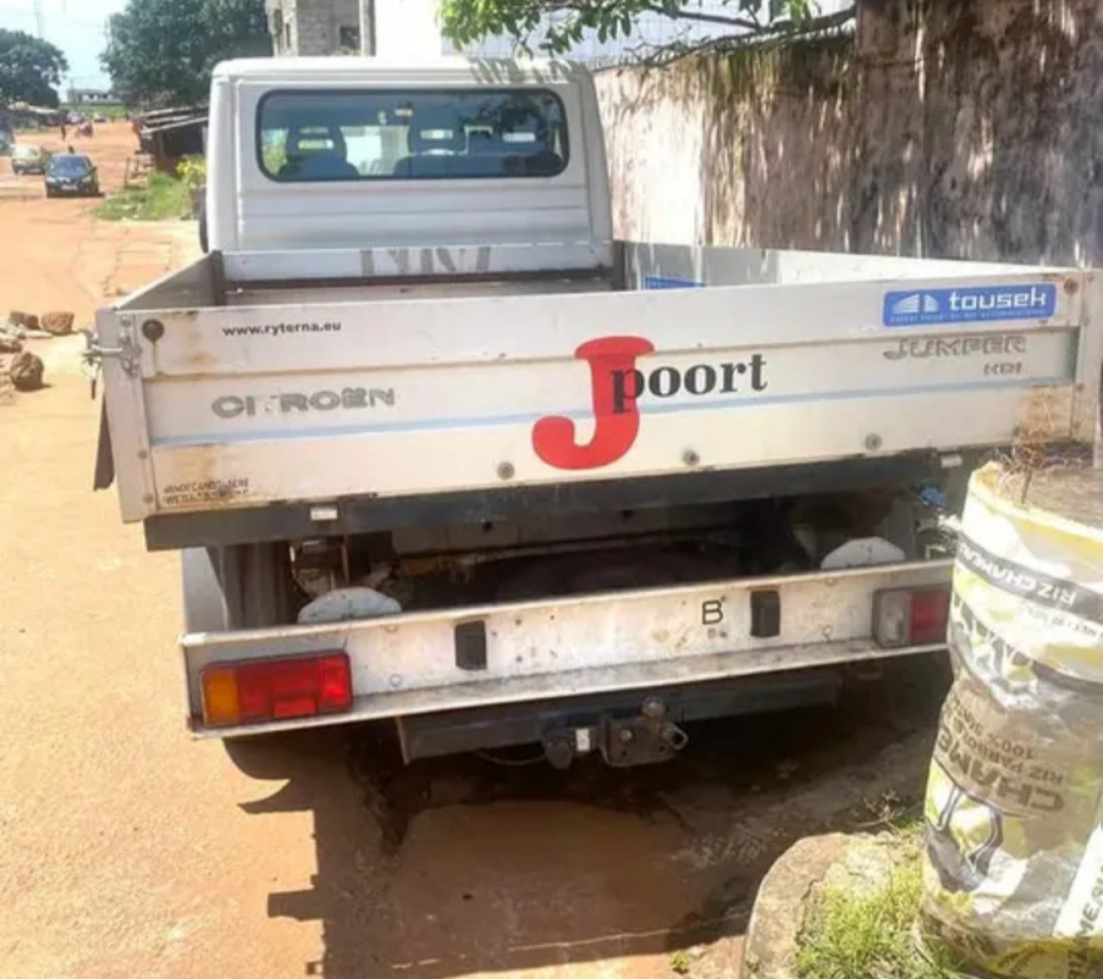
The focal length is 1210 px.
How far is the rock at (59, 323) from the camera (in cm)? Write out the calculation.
Opposite edges: (40, 323), (73, 323)
True span ≈ 39.9 cm
Span in pixels = 73 - 40 = 33 px
Distance = focal length * true span / span in pixels = 1210 * 39.9 / 33 = 1463.0 cm
